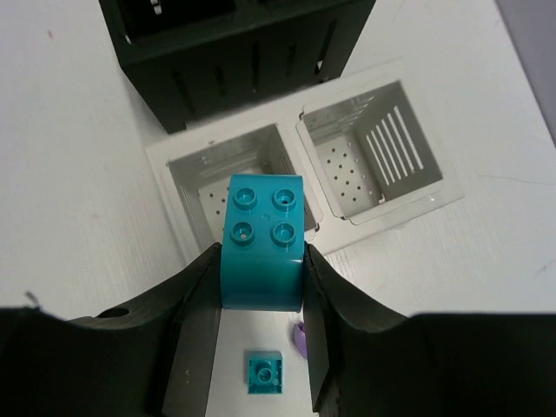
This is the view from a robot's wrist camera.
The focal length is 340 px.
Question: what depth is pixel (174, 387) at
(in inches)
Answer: Roughly 2.9 inches

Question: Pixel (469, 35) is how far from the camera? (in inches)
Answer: Roughly 15.2 inches

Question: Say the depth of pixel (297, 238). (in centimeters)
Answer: Roughly 13.4 centimeters

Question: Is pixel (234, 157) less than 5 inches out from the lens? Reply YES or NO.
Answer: NO

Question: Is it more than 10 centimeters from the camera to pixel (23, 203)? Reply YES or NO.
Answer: YES

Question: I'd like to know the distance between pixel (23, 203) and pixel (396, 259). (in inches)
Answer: Roughly 14.9 inches

